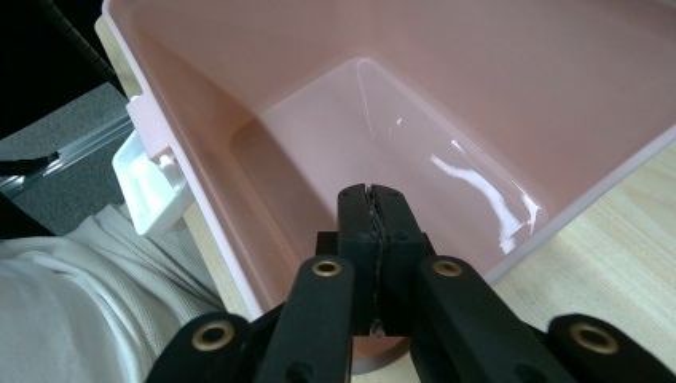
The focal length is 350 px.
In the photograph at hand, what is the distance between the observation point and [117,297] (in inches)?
10.70

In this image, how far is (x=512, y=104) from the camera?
19.0cm

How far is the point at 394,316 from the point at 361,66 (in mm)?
249

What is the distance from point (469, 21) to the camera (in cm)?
18.4

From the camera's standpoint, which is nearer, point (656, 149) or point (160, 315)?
point (656, 149)

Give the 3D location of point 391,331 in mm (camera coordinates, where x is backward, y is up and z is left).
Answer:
(-81, -33, -13)

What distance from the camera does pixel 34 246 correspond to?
1.058 feet

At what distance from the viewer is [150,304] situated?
0.930 feet

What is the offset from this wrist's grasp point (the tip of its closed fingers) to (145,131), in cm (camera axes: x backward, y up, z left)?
(-0.7, 2.7, 7.5)

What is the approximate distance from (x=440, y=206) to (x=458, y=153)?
42 mm

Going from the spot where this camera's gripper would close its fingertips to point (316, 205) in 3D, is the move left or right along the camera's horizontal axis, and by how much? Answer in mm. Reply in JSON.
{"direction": "left", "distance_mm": 23}

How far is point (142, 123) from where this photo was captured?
12.1 centimetres

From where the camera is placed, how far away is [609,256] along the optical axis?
19.3 cm

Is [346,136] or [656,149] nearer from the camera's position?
[656,149]

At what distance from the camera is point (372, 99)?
272 millimetres

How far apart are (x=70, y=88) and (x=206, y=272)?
119.8 centimetres

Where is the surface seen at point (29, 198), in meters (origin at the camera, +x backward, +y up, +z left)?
(-1.129, -0.025, 1.011)

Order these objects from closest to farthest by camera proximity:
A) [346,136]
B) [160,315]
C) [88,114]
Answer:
1. [346,136]
2. [160,315]
3. [88,114]

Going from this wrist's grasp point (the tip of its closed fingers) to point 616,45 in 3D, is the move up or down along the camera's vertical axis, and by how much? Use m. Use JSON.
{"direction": "up", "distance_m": 0.061}

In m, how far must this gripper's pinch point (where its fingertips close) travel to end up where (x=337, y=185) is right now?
0.130

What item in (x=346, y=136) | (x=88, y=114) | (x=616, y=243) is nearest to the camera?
(x=616, y=243)

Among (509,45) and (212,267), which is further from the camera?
(212,267)

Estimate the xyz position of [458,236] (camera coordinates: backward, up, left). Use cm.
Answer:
(-20.9, -2.8, -7.3)

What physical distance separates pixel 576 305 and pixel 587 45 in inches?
5.18

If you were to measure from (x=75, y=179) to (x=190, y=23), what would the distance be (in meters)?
1.218

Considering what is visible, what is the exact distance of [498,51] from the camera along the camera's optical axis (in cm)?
17.8
